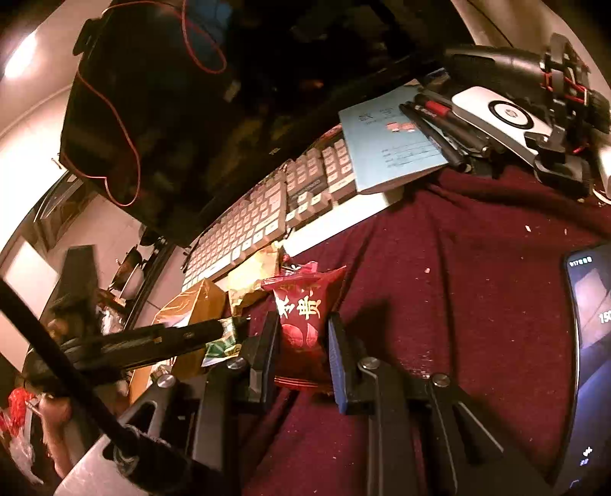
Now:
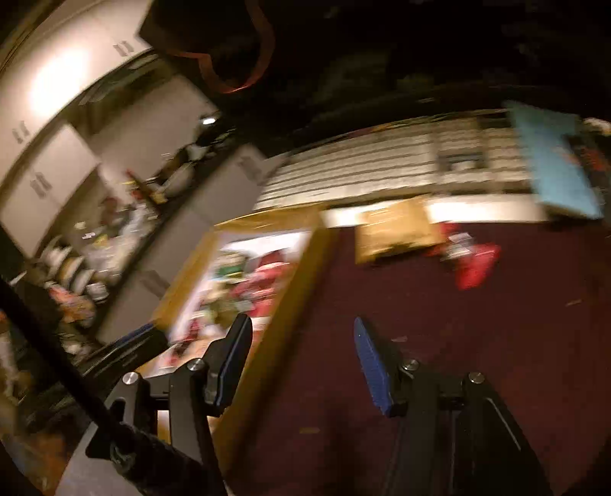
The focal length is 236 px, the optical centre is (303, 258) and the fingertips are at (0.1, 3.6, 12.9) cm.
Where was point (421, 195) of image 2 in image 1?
[277, 240]
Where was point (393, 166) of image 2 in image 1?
[257, 223]
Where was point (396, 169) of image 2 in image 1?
[259, 224]
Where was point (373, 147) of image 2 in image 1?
[245, 211]
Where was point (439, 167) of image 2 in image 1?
[286, 208]
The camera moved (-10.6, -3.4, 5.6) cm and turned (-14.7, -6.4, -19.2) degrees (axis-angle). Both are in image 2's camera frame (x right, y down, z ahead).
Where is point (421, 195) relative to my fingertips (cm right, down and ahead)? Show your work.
In image 1: (277, 240)
Lens distortion: too large to triangulate
Estimated depth ≈ 22.8 cm
Right of the camera ≈ 12.9 cm
Down from the camera ≈ -6.9 cm
From the fingertips = (right, down, depth) − fingertips = (12.9, -6.9, 22.8) − (0.1, 3.6, 12.9) = (12.8, -10.5, 9.9) cm
Is that point where the fingertips would close? no
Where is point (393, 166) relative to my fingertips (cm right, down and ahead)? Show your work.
In image 1: (257, 223)
Lens distortion: too large to triangulate
Estimated depth ≈ 25.5 cm
Right of the camera ≈ 10.8 cm
Down from the camera ≈ -11.1 cm
From the fingertips = (right, down, depth) − fingertips = (10.8, -11.1, 25.5) − (0.1, 3.6, 12.9) = (10.7, -14.7, 12.6) cm
Is that point where the fingertips would close? no
